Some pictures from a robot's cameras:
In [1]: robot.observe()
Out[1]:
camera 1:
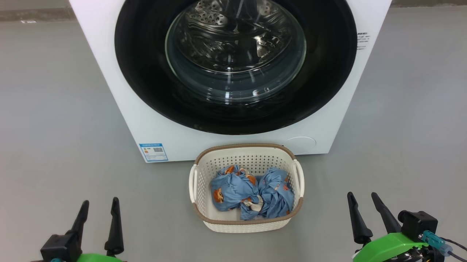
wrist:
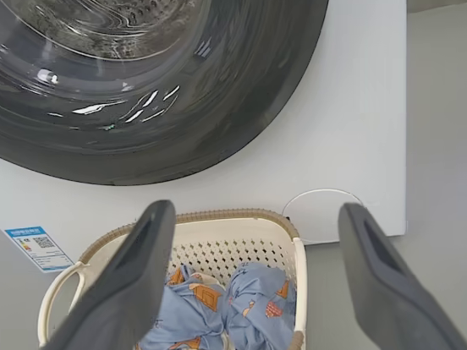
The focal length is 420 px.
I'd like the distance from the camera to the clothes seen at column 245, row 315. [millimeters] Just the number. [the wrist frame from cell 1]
438
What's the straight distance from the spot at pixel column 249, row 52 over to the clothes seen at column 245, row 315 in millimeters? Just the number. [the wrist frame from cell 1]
261
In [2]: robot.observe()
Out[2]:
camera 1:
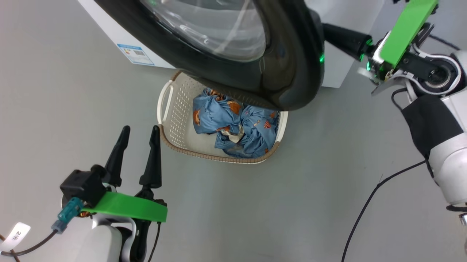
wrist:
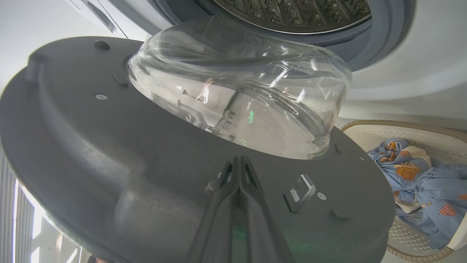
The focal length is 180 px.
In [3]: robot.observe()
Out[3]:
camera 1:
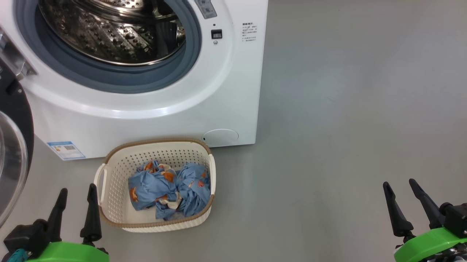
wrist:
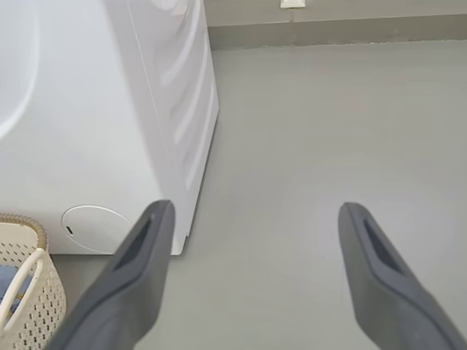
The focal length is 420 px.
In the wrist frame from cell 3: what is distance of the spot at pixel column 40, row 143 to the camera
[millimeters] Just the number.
497
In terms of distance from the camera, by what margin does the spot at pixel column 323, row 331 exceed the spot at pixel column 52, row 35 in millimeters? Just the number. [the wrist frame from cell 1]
68
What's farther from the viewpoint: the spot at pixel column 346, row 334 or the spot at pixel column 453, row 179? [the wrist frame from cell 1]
spot at pixel column 453, row 179
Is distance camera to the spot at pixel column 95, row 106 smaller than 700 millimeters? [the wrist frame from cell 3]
Yes.
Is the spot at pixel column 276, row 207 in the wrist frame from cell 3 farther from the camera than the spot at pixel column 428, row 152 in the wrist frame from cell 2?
Yes.
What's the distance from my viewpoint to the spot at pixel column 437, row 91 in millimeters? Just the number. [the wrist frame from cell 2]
203
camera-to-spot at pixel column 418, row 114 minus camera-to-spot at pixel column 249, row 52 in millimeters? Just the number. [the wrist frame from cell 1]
397
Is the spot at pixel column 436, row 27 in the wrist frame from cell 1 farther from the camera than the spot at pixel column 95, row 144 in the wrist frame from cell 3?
Yes.
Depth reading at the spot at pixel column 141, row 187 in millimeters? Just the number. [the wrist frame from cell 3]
528
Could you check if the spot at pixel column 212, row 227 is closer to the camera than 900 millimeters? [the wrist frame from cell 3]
Yes.
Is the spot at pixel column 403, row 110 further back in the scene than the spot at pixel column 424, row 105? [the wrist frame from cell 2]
Yes.
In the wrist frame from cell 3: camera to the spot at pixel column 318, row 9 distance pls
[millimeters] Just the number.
1135
